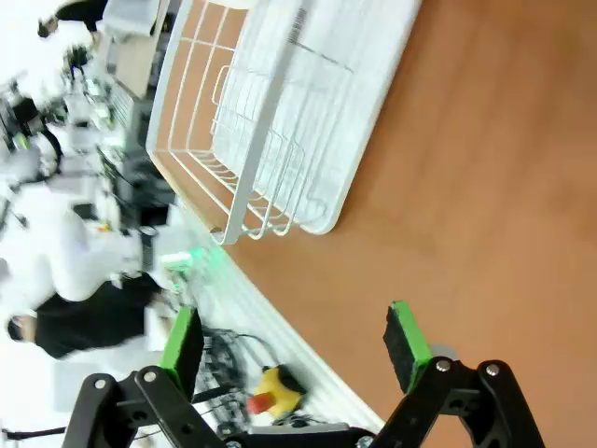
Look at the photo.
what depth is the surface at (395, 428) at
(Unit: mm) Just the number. 86
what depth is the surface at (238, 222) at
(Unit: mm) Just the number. 311
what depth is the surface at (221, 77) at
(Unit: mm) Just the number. 604
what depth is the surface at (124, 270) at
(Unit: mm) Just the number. 800
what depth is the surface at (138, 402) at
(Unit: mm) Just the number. 102
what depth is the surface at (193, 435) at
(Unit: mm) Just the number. 82
